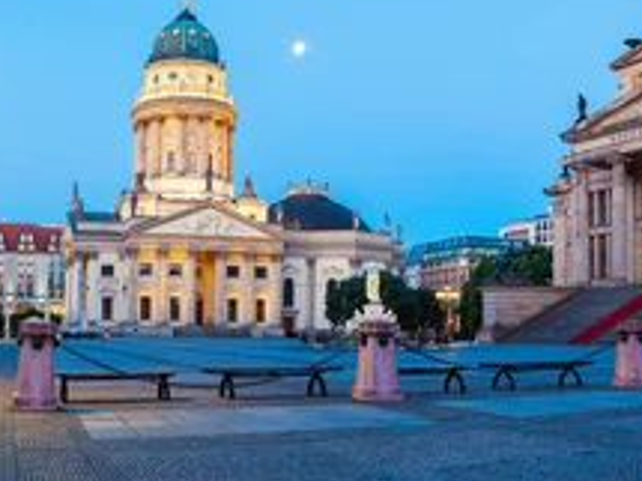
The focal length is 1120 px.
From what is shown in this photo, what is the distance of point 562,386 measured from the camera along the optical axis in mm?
22867

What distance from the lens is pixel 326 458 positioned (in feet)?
39.4

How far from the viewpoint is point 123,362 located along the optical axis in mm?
39851

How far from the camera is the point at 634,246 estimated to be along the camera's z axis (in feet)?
245

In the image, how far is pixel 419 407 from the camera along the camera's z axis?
59.9ft

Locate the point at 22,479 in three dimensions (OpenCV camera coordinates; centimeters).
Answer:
(-269, 218, 1084)

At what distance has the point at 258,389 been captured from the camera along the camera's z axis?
23.5 metres

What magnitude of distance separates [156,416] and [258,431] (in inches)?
111

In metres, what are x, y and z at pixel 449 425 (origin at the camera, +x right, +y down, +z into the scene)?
(1.76, 2.52, 15.26)

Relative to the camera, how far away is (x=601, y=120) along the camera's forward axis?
7607cm

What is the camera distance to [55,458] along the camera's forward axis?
40.5 feet

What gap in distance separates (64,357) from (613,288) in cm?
3261

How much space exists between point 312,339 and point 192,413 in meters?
59.8

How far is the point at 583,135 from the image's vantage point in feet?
254

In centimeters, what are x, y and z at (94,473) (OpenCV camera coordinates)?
(-212, 221, 1118)

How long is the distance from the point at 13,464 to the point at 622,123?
66.0 meters
